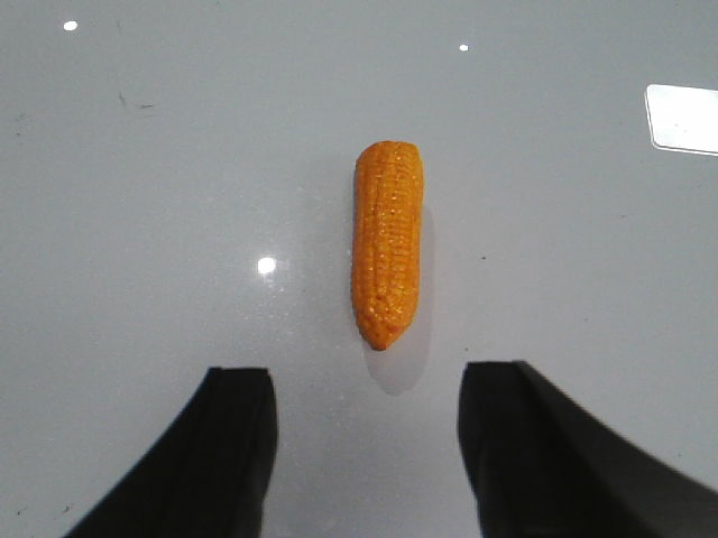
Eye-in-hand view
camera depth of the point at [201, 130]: 0.41 m
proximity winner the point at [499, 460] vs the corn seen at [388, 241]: the point at [499, 460]
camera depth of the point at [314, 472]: 0.28 m
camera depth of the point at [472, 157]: 0.39 m
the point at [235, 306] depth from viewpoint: 0.33 m
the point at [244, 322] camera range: 0.33 m
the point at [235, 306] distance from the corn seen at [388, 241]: 0.10 m
